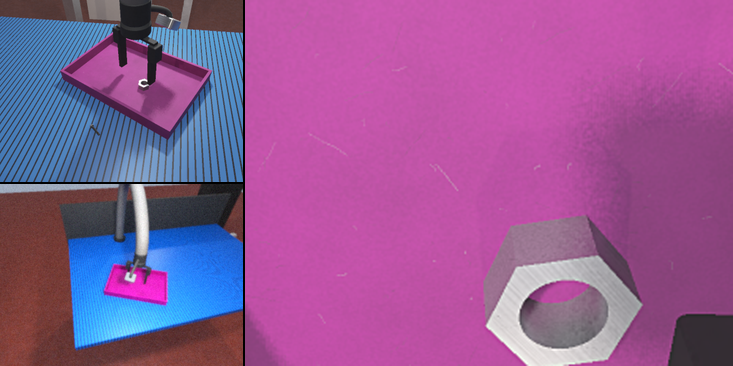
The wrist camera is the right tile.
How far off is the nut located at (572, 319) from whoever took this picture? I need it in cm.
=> 14.7
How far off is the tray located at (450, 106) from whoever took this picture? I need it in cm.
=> 12.8
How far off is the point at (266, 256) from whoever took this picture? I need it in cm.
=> 14.3
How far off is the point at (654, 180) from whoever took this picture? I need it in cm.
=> 13.8
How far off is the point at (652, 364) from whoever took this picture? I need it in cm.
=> 16.2
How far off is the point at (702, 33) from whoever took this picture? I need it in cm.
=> 12.3
